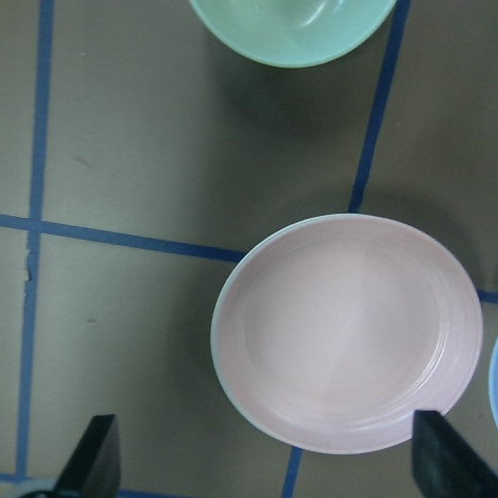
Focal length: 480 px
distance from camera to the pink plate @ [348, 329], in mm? The pink plate @ [348, 329] sits about 395 millimetres away.
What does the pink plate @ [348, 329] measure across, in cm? About 21 centimetres.
